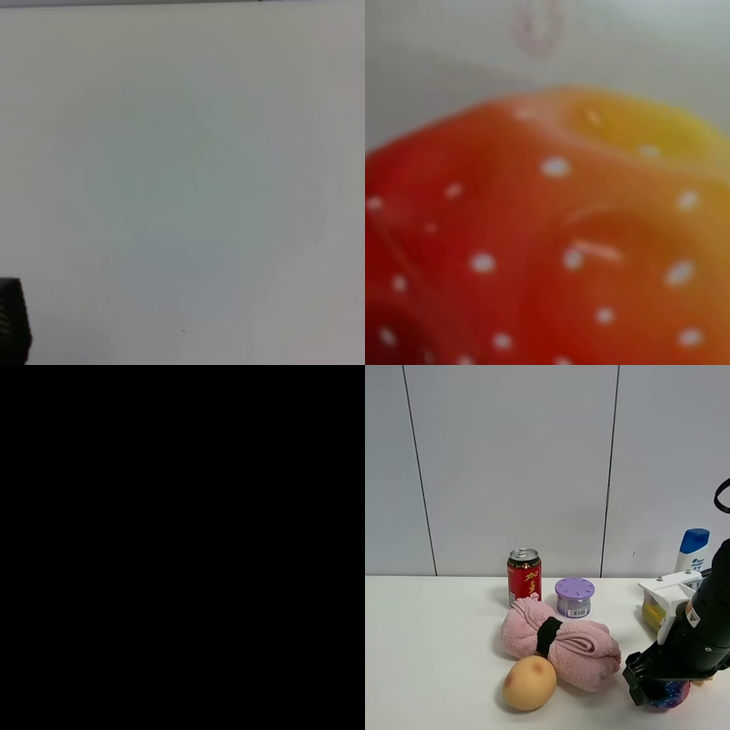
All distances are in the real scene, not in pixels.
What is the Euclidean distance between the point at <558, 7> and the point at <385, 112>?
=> 2.9 centimetres
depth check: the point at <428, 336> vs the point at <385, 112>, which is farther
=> The point at <385, 112>
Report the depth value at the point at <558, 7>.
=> 12.9 centimetres
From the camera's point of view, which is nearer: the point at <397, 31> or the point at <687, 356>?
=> The point at <687, 356>
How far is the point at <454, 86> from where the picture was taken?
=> 13.2 centimetres
